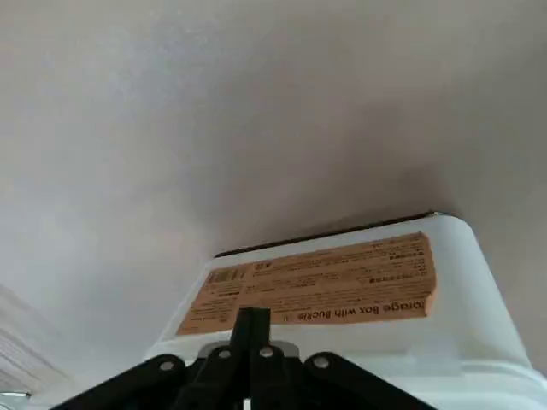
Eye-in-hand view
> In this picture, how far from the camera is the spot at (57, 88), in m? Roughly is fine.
0.22
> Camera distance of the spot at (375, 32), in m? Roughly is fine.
0.15
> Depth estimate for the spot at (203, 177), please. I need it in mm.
233
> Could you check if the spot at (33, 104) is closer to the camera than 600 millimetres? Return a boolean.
True
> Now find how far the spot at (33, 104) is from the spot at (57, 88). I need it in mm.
29
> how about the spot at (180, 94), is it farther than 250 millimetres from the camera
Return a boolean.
False
